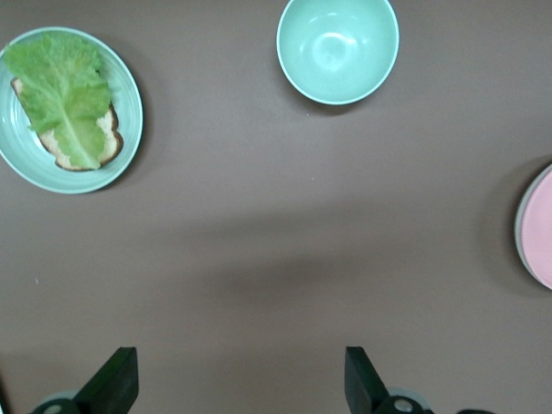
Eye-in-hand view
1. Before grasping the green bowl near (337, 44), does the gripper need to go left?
no
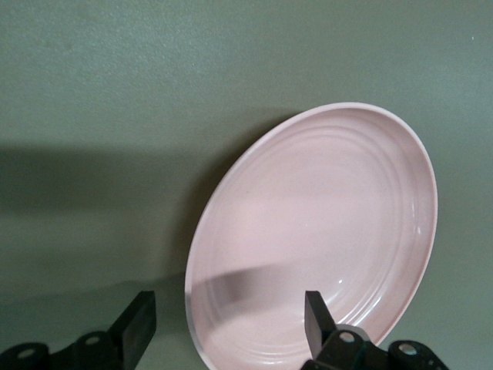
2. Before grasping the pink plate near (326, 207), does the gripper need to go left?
no
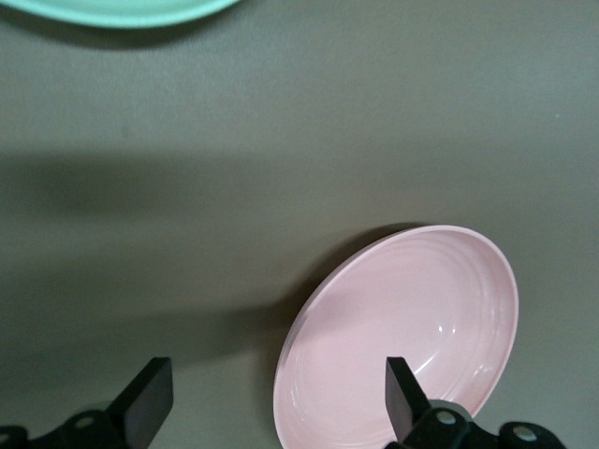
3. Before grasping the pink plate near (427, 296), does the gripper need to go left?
no
